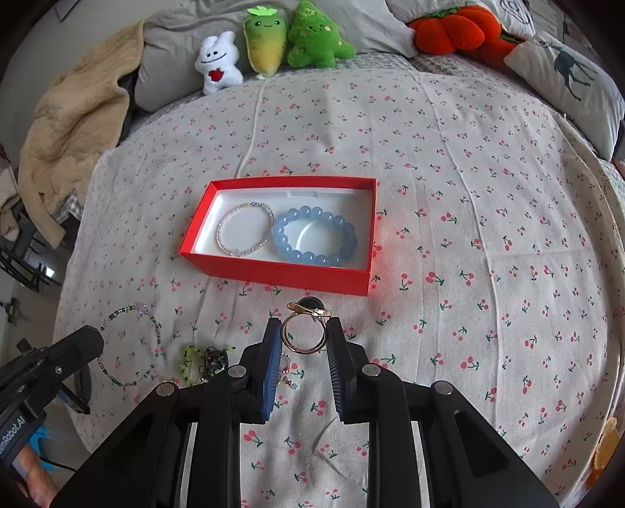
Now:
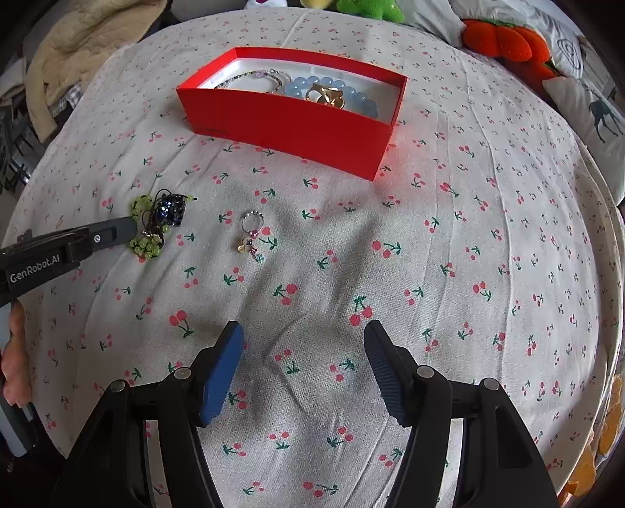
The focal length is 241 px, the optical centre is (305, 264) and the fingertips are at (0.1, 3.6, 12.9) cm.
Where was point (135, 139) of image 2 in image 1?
[159, 289]
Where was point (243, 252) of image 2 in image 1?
[282, 385]
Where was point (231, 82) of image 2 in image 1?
[223, 224]
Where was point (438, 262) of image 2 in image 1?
[428, 356]
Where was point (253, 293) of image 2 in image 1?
[296, 411]
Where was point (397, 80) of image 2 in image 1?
[367, 184]
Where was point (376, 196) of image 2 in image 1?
[371, 314]
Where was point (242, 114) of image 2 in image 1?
[245, 270]
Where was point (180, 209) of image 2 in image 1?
[225, 360]
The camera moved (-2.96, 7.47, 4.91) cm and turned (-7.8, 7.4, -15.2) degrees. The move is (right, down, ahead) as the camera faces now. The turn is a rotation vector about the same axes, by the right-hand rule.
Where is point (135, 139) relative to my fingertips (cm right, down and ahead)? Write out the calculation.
Same point in image 1: (159, 289)
Lens distortion: too large to triangulate
Depth by eye: about 18.1 cm
Right of the camera: about -18.0 cm
Down from the camera: about -13.2 cm
Offset = (right, down, depth) - fingertips = (-18.0, -13.2, 18.1) - (0.1, 3.6, 12.9) = (-18.1, -16.8, 5.2) cm
Between the fingers? no
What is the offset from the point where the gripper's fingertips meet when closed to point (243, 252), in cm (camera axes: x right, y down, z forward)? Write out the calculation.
Same point in image 1: (282, 385)
Lens distortion: too large to triangulate
Depth by eye: about 14.9 cm
Right of the camera: about -4.0 cm
Down from the camera: about -0.7 cm
Offset = (right, down, depth) - fingertips = (-4.0, -0.7, 14.9) - (0.1, 3.6, 12.9) = (-4.1, -4.3, 2.0) cm
Between the fingers? no
